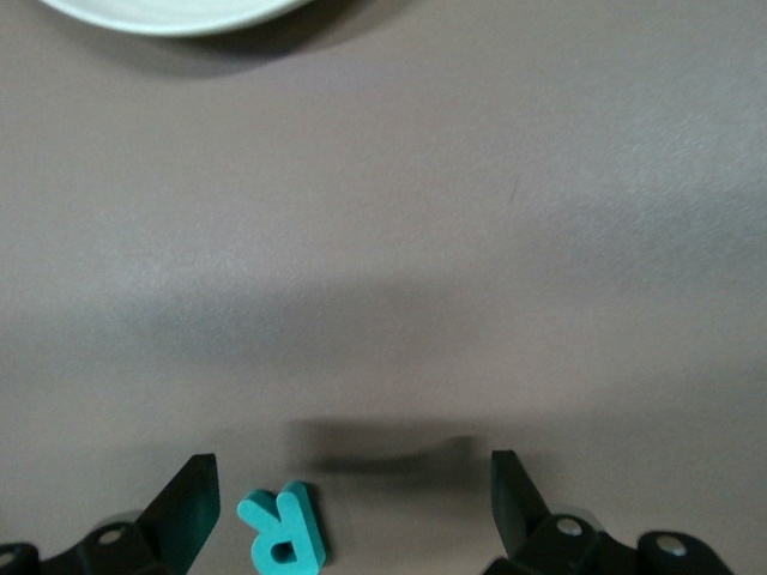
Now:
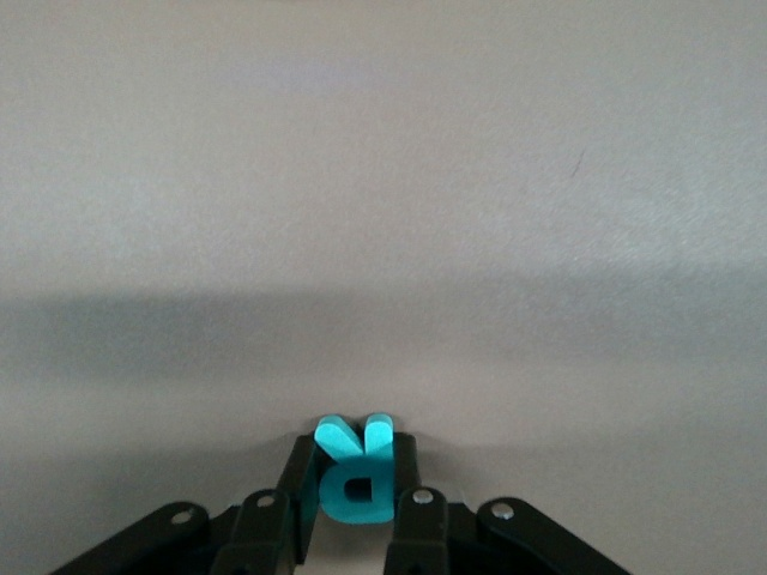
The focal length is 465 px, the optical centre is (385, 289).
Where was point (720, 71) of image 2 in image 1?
[652, 69]
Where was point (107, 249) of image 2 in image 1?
[103, 326]
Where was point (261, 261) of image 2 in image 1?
[232, 321]
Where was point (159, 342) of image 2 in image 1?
[158, 402]
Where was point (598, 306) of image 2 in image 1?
[552, 326]
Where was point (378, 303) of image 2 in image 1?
[340, 348]
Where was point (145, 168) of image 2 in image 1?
[122, 250]
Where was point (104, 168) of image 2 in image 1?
[90, 255]
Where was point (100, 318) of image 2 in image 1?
[107, 386]
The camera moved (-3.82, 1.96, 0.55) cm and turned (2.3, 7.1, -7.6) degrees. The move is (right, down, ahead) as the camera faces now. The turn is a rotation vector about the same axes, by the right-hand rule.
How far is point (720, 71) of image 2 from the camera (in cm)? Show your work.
In image 1: (652, 69)
Lens distortion: small
Corrected for the turn = (652, 69) rotated by (-2.3, -7.1, 7.6) degrees = (600, 135)
Disparity in x = 600 - 720 = -120 px
Pixels from centre = 600 - 385 = 215 px
Depth = (focal length * move right - pixels from centre * move ahead) / disparity = (465 * (-3.82) - 215 * 0.55) / (-120) = (-1776.3 - 118.25) / (-120) = -1894.55 / (-120) = 15.8 cm
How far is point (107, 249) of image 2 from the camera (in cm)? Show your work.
In image 1: (103, 326)
Lens distortion: small
Corrected for the turn = (103, 326) rotated by (-2.3, -7.1, 7.6) degrees = (13, 304)
Disparity in x = 13 - 107 = -94 px
Pixels from centre = 13 - 385 = -372 px
Depth = (focal length * move right - pixels from centre * move ahead) / disparity = (465 * (-3.82) - (-372) * 0.55) / (-94) = (-1776.3 - (-204.6)) / (-94) = -1571.7 / (-94) = 16.7 cm
